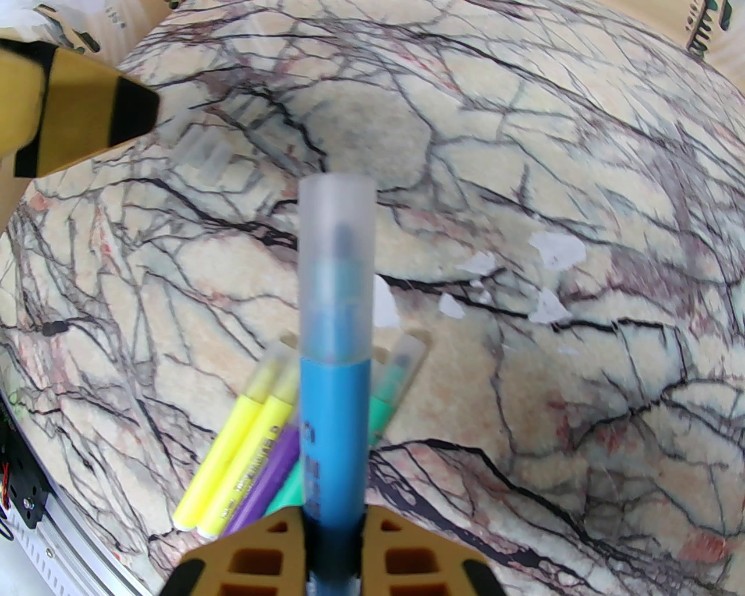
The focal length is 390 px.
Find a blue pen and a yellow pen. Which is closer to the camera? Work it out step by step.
Blue pen: at (337, 204), depth ≈ 7.0 cm
Yellow pen: at (249, 402), depth ≈ 20.1 cm
Comparison: 7.0 < 20.1
Closer: blue pen
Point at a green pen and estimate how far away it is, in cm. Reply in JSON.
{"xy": [404, 358], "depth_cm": 19.2}
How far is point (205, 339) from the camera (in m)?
0.235
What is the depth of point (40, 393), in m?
0.267
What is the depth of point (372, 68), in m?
0.274
